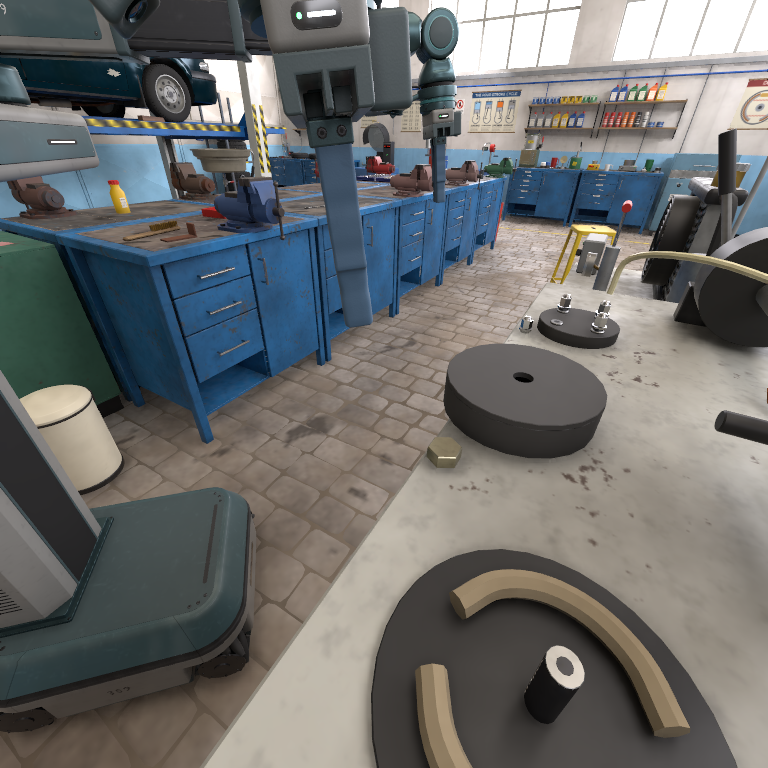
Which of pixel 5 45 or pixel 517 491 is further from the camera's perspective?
pixel 5 45

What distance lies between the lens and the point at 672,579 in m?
0.33

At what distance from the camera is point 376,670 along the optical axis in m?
0.27

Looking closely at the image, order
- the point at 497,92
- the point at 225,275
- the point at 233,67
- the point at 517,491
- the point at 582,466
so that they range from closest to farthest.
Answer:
the point at 517,491, the point at 582,466, the point at 225,275, the point at 497,92, the point at 233,67

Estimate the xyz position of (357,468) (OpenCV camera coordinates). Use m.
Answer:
(-0.113, 0.362, 1.591)

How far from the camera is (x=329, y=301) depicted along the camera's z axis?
220.5cm

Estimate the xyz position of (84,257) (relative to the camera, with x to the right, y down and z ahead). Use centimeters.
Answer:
(-124.9, -52.7, 154.9)

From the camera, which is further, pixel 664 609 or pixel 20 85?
pixel 20 85

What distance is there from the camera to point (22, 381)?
1530 millimetres

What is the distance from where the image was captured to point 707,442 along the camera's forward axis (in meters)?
0.49

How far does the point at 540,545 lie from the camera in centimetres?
35.8

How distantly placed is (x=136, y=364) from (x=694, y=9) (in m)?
8.09

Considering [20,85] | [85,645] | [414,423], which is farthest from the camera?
[414,423]

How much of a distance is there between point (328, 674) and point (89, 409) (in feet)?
5.08

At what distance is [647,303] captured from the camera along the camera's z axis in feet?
3.00

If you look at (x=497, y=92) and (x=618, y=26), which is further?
(x=497, y=92)

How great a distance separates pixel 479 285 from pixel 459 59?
5.69 metres

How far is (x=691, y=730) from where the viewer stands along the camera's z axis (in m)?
0.24

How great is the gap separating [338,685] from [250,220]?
1.68m

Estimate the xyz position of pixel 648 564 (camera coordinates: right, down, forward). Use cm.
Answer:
(24.4, 16.6, 34.3)

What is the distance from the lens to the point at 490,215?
443.6 cm

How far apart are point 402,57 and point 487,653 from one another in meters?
0.37

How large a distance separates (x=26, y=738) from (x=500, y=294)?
11.897 feet
